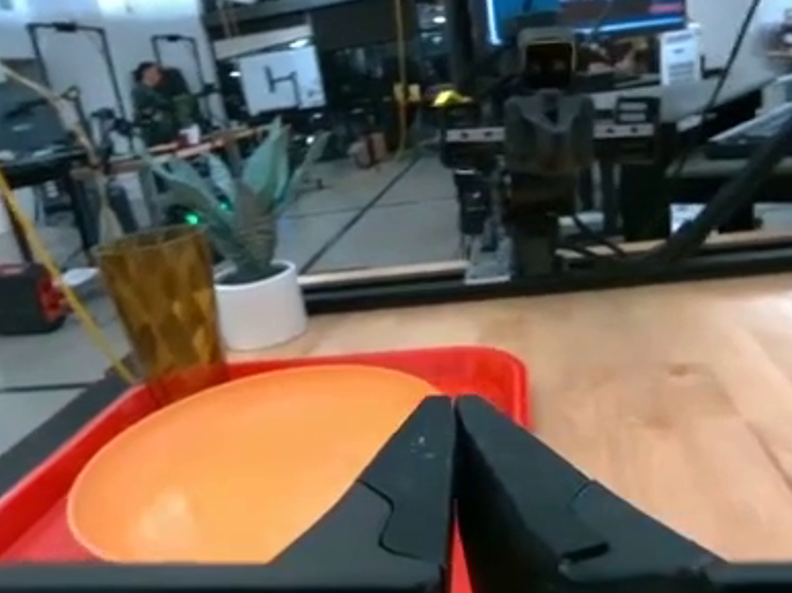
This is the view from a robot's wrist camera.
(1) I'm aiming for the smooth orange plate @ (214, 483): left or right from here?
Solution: Left.
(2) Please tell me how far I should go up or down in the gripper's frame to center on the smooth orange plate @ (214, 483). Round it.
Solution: Down 21 cm.
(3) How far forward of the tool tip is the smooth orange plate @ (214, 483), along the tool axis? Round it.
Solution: 30 cm.
